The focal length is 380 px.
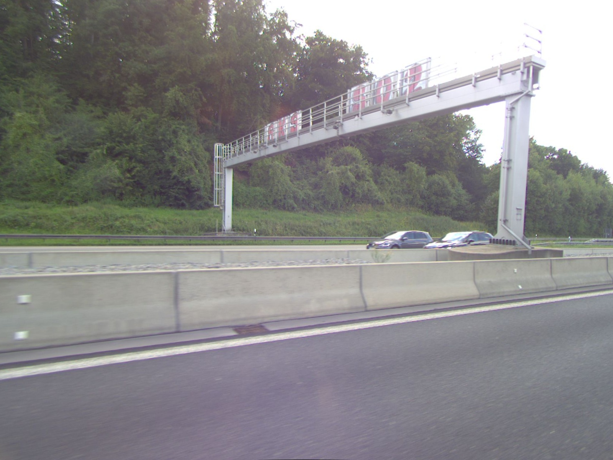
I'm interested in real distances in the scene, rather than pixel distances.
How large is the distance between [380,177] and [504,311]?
2252 inches

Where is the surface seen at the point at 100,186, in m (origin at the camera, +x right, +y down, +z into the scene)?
(-21.74, -4.41, 39.82)

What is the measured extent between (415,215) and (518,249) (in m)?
45.1

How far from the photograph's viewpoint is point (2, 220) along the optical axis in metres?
11.4

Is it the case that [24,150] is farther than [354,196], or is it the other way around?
[354,196]

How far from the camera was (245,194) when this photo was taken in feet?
156

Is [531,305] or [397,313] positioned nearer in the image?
[397,313]

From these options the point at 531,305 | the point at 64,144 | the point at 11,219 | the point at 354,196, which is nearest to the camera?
the point at 531,305

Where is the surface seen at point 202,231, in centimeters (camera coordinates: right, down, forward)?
(-931, 16, 3373)

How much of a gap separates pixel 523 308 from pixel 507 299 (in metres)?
0.80

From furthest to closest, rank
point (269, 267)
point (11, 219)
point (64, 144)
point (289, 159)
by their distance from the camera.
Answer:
point (289, 159)
point (64, 144)
point (11, 219)
point (269, 267)

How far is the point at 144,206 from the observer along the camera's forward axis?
123 ft

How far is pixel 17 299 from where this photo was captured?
467 cm

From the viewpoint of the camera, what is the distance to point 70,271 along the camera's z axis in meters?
5.92

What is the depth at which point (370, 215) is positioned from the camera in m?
53.8

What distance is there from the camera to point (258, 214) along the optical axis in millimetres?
42049

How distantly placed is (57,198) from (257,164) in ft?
76.2

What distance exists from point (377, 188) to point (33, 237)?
53.2m

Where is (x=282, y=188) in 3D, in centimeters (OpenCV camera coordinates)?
(-316, -517, 4939)

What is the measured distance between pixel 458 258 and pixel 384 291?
4.19m

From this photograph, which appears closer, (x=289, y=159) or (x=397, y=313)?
(x=397, y=313)

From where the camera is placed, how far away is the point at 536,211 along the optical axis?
6955 centimetres

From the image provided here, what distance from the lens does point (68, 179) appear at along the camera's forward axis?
126 feet
